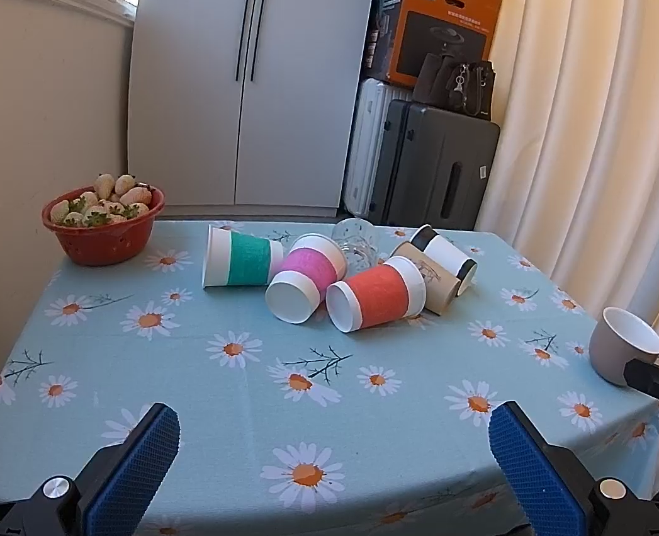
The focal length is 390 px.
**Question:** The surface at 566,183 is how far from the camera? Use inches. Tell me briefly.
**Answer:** The surface at 566,183 lies at roughly 42.3 inches from the camera.

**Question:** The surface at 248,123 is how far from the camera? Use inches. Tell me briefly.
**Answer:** The surface at 248,123 lies at roughly 63.1 inches from the camera.

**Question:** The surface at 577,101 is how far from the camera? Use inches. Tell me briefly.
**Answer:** The surface at 577,101 lies at roughly 38.3 inches from the camera.

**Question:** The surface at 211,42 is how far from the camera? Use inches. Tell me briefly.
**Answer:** The surface at 211,42 lies at roughly 54.4 inches from the camera.

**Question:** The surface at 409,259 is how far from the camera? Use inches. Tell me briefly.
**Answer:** The surface at 409,259 lies at roughly 17.0 inches from the camera.

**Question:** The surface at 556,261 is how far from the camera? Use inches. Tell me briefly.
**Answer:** The surface at 556,261 lies at roughly 44.0 inches from the camera.

